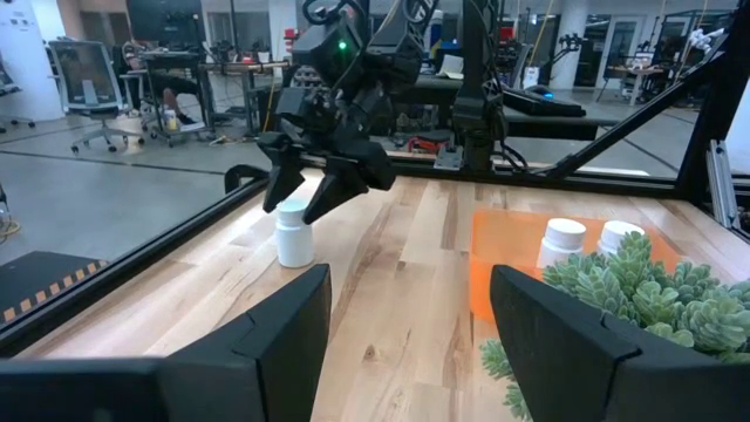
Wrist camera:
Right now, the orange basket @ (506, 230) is 0.383m from the gripper tips.
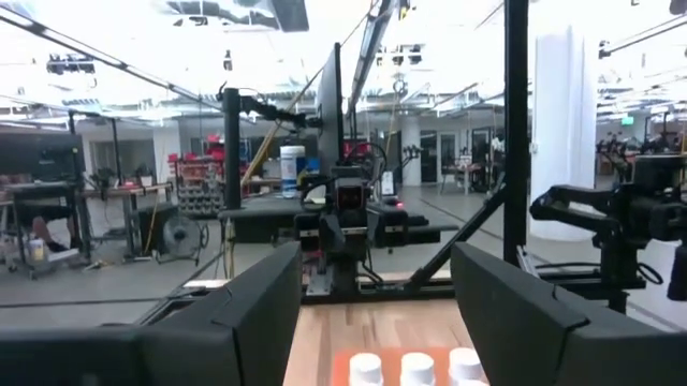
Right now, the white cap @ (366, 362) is 0.333m from the gripper tips.
